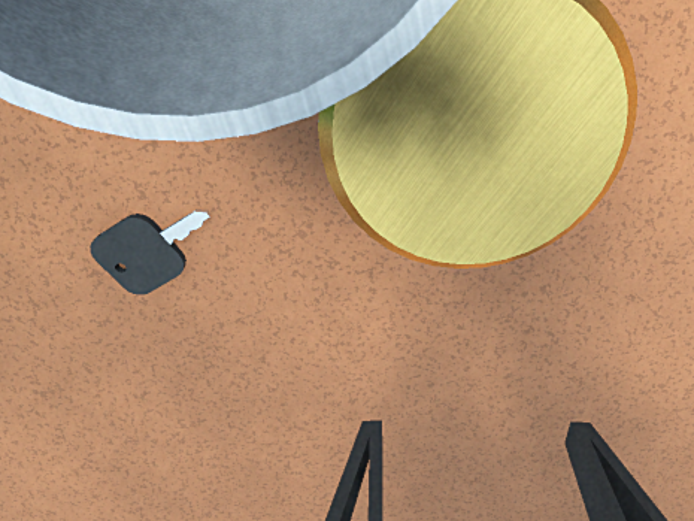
distance from camera to the key near (144, 251): 20.6 cm.
distance from camera to the can near (488, 123): 14.4 cm.
distance from camera to pixel (308, 99): 6.4 cm.
distance from camera to pixel (93, 393): 24.7 cm.
distance from camera to pixel (90, 399): 24.9 cm.
distance from camera to pixel (166, 359): 23.6 cm.
